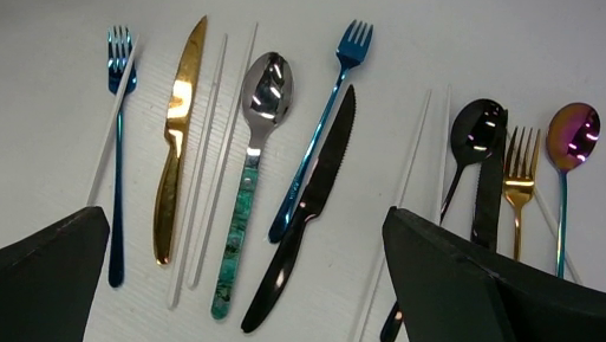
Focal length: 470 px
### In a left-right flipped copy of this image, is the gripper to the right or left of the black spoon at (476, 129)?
right

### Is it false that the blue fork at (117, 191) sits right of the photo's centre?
yes

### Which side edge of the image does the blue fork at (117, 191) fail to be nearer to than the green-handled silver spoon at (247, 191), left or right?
right

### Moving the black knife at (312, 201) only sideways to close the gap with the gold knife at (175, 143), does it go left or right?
left

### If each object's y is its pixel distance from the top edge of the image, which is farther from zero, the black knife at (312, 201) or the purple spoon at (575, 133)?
the black knife

